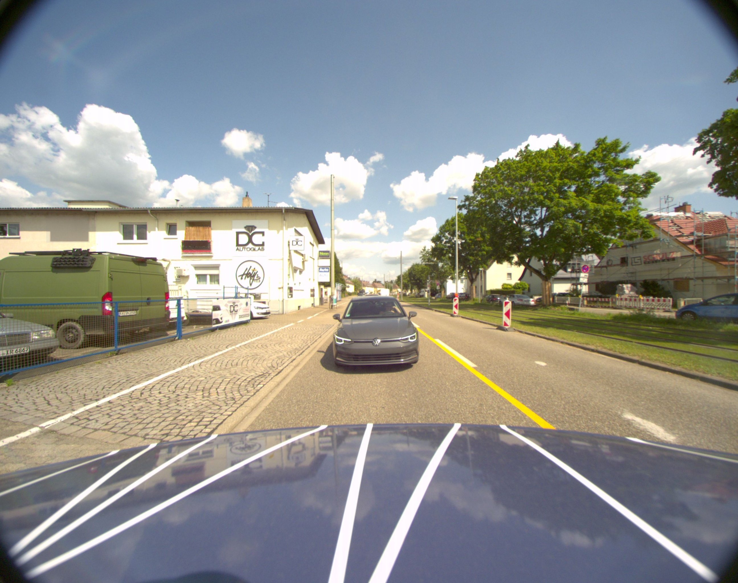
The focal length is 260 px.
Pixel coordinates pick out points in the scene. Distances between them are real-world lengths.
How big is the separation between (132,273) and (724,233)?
4060 cm

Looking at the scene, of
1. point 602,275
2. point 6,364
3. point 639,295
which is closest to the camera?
point 6,364

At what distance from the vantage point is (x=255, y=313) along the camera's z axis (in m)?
14.1

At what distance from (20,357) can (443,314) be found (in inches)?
763

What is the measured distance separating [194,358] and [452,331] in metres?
8.86

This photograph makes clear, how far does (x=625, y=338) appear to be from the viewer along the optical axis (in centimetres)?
923

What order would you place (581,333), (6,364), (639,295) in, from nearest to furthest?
(6,364)
(581,333)
(639,295)

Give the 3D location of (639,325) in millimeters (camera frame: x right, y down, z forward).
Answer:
(12902, 1502, 12448)

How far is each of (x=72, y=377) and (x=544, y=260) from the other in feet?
91.4

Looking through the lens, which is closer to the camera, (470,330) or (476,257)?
(470,330)

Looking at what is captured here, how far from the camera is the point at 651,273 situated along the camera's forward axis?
27.0m

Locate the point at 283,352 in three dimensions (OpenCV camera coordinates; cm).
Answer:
(-244, 161, 725)

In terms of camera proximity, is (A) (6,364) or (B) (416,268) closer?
(A) (6,364)

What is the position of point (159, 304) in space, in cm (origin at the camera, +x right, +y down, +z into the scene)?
(-675, 32, 830)

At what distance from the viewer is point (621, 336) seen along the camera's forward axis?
962 centimetres

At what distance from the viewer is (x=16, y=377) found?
16.4 feet

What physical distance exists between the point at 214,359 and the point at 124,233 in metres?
19.2

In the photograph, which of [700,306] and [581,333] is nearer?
[581,333]

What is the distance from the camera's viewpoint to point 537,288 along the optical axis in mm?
45416

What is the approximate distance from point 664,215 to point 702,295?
10.3 meters

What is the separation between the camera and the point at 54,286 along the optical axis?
664 cm

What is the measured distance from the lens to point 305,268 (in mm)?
22841

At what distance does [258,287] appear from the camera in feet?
58.5
